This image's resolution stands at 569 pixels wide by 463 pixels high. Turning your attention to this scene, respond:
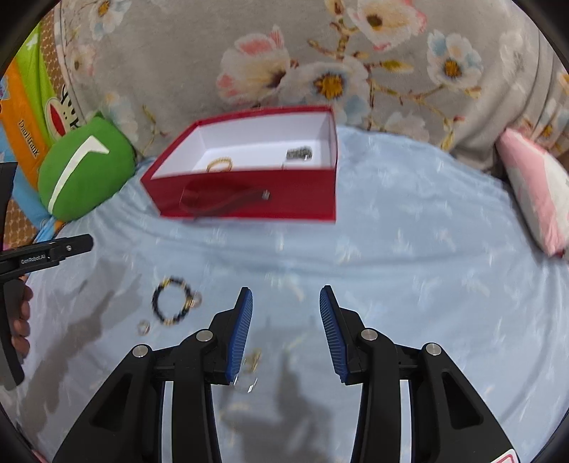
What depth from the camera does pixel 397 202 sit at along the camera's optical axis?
35.5 centimetres

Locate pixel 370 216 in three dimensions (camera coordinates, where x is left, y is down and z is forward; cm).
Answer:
(-13.6, -3.6, 33.4)

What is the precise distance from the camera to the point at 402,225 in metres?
0.316

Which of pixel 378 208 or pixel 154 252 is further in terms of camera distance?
pixel 378 208

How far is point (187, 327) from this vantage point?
0.220 metres

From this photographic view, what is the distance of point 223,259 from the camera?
285 millimetres

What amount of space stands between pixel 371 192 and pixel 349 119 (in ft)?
0.772

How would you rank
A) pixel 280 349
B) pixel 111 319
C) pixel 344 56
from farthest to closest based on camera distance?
pixel 344 56 → pixel 111 319 → pixel 280 349

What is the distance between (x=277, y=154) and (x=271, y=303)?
33.8 centimetres

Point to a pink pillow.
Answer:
(533, 185)

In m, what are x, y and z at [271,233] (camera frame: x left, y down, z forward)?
(0.021, -0.009, 0.318)

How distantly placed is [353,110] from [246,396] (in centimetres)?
57.7

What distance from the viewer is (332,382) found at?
170 millimetres

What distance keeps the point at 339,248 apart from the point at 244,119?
371 millimetres

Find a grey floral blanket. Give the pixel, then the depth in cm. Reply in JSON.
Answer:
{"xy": [320, 53], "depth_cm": 34.0}

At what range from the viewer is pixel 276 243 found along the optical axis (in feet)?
0.992

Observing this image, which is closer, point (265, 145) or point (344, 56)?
point (344, 56)

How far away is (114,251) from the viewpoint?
1.050 feet

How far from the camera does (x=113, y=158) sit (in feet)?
1.548
